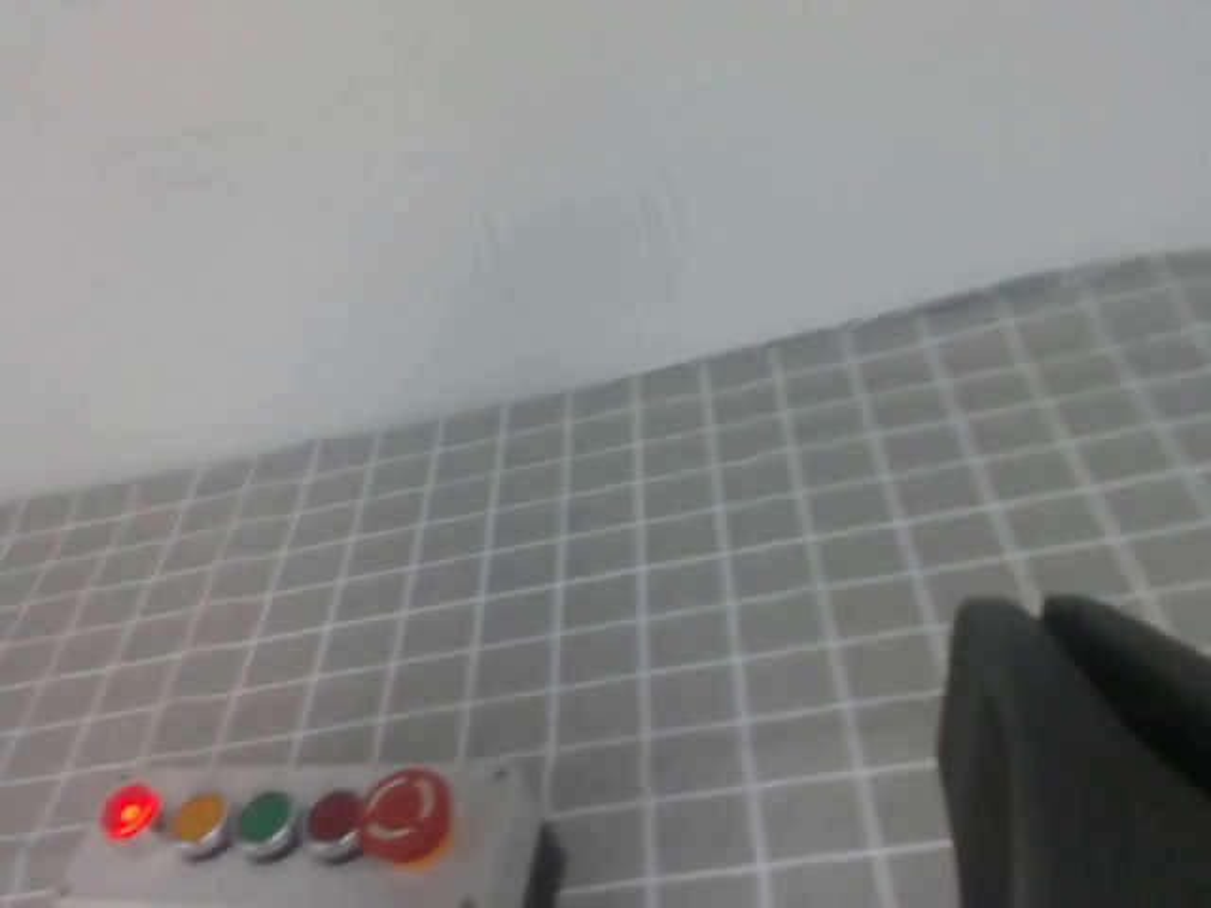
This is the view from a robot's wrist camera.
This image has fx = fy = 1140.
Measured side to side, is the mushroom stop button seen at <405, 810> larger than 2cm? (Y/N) Y
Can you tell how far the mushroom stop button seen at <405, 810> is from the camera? About 44.1cm from the camera.
